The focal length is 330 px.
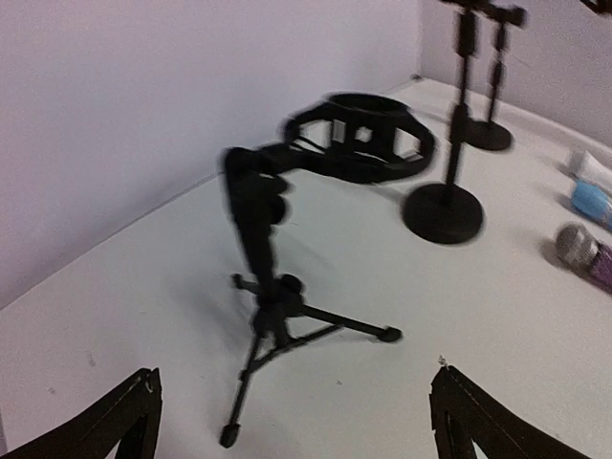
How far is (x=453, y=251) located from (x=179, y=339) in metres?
0.317

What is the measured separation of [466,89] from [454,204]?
15.5 centimetres

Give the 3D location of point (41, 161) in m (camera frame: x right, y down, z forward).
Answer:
(-0.347, -0.086, 0.343)

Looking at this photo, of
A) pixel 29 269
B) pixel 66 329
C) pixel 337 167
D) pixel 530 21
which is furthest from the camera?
pixel 530 21

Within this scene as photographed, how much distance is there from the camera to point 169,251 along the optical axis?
402 mm

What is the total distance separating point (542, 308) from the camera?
0.885 feet

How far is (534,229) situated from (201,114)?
0.520 metres

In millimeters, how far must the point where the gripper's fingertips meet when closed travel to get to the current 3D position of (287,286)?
142

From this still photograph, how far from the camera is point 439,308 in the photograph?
296 mm

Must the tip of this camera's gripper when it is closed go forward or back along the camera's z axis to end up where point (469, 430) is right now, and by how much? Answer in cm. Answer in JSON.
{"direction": "back", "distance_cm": 2.6}

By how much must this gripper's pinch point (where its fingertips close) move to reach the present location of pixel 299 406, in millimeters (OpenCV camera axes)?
(3, 100, 150)

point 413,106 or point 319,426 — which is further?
point 413,106

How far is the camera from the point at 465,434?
0.245ft

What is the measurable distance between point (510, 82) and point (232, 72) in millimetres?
678

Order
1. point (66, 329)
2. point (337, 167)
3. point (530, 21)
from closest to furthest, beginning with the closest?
point (337, 167), point (66, 329), point (530, 21)

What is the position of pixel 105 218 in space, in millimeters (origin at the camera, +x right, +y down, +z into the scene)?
(-298, -9, 449)

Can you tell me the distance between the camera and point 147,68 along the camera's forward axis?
39.3 centimetres

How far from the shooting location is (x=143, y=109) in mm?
419

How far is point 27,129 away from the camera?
1.020 ft

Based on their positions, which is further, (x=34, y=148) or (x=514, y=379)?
(x=34, y=148)

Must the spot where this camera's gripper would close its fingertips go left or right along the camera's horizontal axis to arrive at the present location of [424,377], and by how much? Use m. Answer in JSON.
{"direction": "right", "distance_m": 0.110}

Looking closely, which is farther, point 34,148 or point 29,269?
point 29,269

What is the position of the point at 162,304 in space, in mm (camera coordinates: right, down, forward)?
(-153, 91, 340)

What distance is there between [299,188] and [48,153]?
0.367m

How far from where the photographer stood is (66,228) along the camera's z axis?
1.335 feet

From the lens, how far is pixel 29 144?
32.1 centimetres

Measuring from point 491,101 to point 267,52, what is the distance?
412mm
